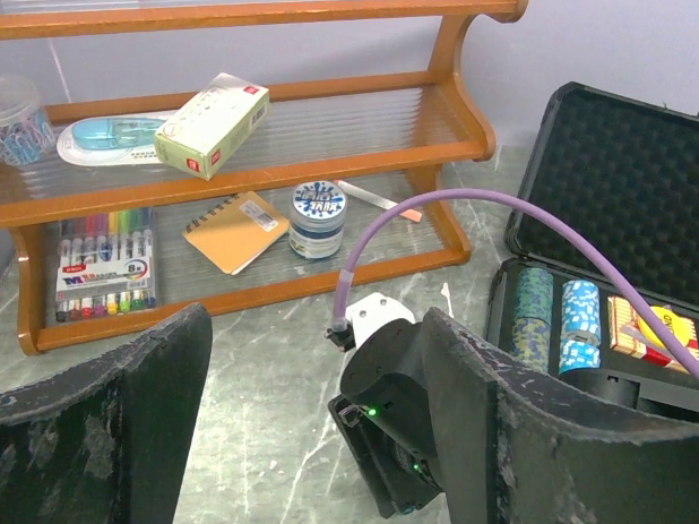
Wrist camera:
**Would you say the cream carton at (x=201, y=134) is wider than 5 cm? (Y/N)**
Y

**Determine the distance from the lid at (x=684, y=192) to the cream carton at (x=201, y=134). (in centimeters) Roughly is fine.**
Around 54 cm

